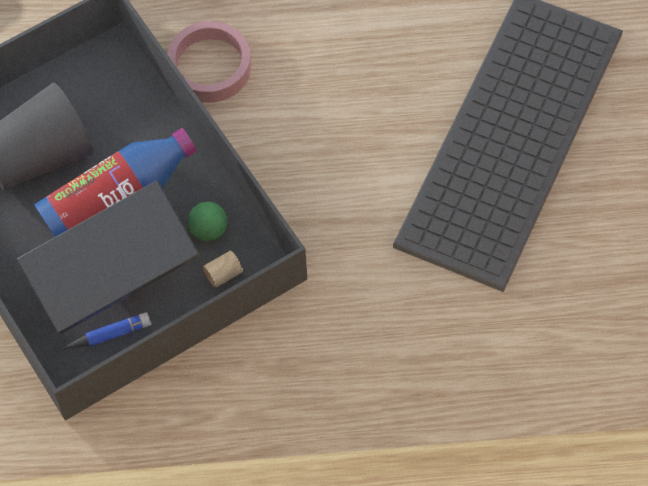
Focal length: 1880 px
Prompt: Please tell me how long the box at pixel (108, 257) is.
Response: 0.17 m

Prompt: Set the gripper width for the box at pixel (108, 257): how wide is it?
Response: 0.09 m

